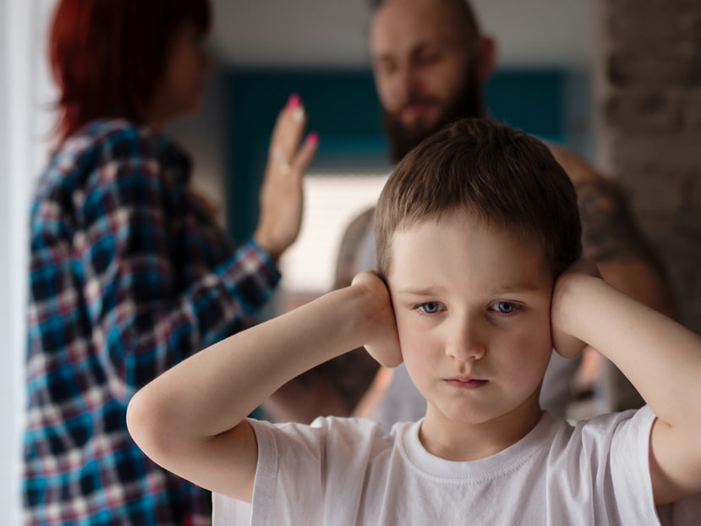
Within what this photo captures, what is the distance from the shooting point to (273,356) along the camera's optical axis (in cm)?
69

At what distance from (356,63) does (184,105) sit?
4.03 metres

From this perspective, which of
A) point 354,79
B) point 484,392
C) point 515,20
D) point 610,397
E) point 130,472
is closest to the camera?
point 484,392

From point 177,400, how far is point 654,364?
1.21 feet

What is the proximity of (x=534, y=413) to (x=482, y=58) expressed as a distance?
828 mm

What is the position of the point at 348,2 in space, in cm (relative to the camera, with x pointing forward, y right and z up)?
(421, -1, 129)

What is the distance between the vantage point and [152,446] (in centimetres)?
68

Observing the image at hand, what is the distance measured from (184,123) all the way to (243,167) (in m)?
1.12

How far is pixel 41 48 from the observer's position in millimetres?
1429

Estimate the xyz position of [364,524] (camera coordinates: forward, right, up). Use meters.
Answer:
(0.73, 0.01, -0.22)

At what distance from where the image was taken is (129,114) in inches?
47.6

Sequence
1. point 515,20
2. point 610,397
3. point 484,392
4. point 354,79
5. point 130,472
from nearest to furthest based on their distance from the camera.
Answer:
point 484,392 < point 130,472 < point 610,397 < point 515,20 < point 354,79

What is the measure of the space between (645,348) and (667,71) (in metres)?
1.25

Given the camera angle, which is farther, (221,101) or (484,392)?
(221,101)

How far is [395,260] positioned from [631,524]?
29cm

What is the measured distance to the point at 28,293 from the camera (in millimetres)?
1105

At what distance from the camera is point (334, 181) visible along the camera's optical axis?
5399 millimetres

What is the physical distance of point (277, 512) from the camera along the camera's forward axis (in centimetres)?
72

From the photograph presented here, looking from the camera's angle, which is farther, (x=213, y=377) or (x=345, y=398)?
(x=345, y=398)

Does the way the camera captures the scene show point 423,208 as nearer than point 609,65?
Yes

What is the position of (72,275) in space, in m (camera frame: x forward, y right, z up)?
(1.09, -0.35, -0.02)

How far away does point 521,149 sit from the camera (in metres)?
0.73

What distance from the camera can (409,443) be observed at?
2.50 feet
